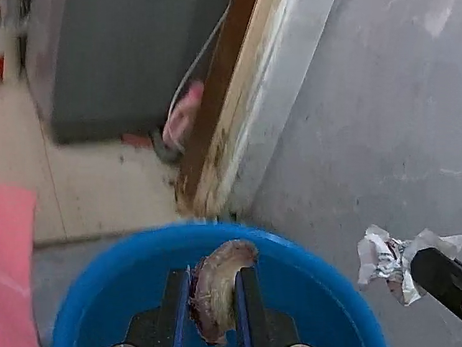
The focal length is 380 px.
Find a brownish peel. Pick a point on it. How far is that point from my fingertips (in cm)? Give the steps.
Where the fingertips would meet: pixel (206, 282), depth: about 13.1 cm
Brownish peel: pixel (221, 286), depth: about 11.0 cm
Forward = object depth - fingertip depth = 11.0 - 13.1 = -2.1 cm
Right of the fingertips: about 0.5 cm
Down from the fingertips: about -0.4 cm
Straight-line distance = sqrt(forward^2 + right^2 + down^2) = sqrt((-2.1)^2 + 0.5^2 + (-0.4)^2) = 2.2 cm
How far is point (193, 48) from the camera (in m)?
1.092
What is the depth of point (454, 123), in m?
0.523
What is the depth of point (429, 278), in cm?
15.1
